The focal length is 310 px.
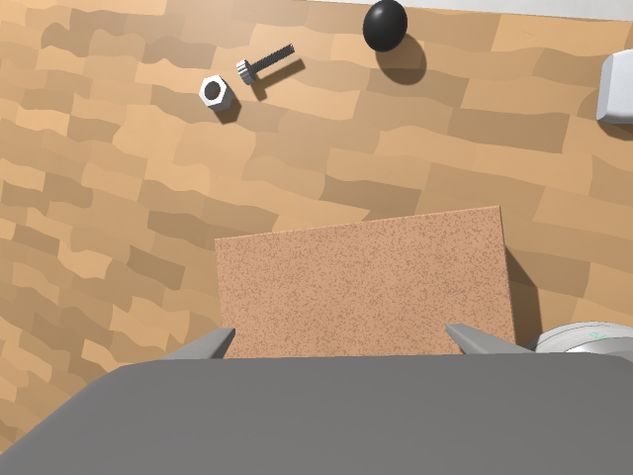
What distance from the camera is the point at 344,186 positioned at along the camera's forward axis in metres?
0.198

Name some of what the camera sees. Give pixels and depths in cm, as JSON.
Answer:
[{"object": "box", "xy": [366, 286], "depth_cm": 15.4}, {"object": "nut", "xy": [211, 90], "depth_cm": 22.1}, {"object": "bolt", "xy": [262, 64], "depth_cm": 20.5}, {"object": "ball", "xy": [385, 26], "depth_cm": 16.8}]

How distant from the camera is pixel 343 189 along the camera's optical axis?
0.198 meters

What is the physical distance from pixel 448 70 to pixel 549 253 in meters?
0.116

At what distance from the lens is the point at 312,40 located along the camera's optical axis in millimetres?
204

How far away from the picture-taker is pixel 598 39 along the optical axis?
161 millimetres

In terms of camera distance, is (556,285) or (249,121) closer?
(556,285)

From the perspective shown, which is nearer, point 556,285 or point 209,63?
point 556,285

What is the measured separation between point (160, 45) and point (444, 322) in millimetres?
273

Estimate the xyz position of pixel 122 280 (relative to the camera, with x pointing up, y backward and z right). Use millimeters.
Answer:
(-34, -249, -155)

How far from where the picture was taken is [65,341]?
266mm

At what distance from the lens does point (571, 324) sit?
16.0 cm

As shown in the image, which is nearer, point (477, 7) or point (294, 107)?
point (294, 107)

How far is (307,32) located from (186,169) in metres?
0.126

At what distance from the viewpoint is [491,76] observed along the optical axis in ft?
0.573

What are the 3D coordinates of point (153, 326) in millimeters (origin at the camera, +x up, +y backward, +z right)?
(-68, -240, -125)

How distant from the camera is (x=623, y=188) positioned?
158mm

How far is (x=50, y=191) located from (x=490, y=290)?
1.116 feet
